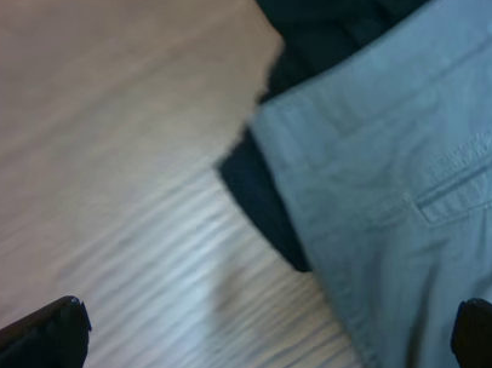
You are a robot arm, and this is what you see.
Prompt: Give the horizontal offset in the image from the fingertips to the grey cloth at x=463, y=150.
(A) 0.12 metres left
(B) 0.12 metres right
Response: (B)

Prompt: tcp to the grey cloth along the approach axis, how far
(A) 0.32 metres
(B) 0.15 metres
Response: (B)

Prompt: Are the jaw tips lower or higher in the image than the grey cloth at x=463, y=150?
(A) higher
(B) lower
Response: (B)

